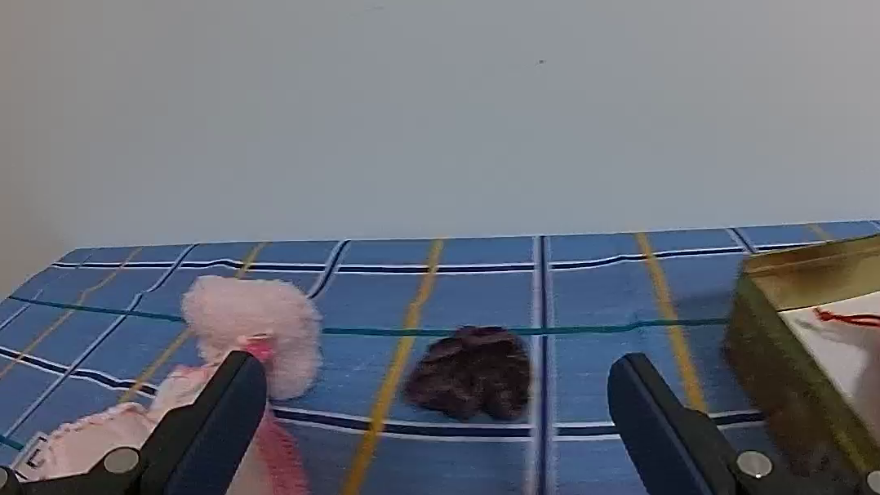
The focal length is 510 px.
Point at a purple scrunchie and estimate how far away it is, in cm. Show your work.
Position in the image: (468, 382)
Edges: (410, 372), (531, 375)
Size in pixels = √((531 − 410)² + (375 − 372)²) = 121 px
Actual size ≈ 5.8 cm
Distance from the camera = focal length × actual size / size in pixels = 510 × 5.8 / 121 = 24.4 cm
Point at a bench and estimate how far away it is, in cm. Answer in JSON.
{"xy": [593, 280], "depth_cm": 31.7}
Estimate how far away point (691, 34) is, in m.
0.305
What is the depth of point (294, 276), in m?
0.360
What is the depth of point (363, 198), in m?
0.397
